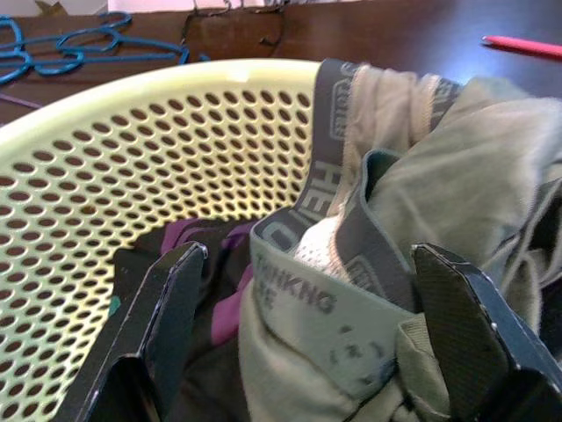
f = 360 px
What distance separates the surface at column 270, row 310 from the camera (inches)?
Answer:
6.2 inches
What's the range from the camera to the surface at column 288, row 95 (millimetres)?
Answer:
233 millimetres
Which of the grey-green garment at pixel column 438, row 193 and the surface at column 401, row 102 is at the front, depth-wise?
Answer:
the grey-green garment at pixel column 438, row 193
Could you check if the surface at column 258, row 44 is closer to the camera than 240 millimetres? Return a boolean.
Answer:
false
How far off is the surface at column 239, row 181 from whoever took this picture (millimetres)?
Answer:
289 millimetres
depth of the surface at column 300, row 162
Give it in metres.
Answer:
0.260 metres
